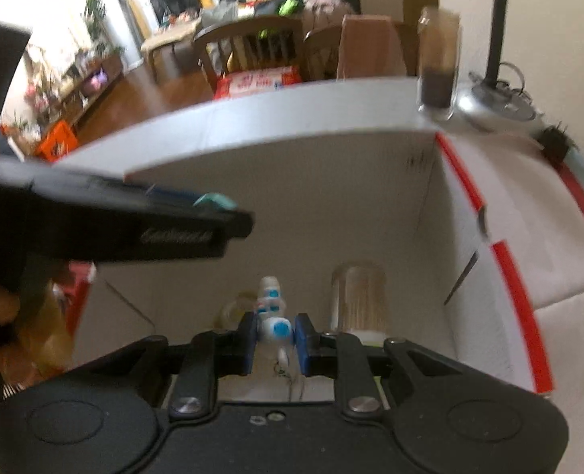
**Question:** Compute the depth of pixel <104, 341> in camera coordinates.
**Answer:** 6.9 inches

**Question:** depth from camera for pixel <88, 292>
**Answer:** 6.6 inches

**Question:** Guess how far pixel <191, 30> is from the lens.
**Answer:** 100.8 inches

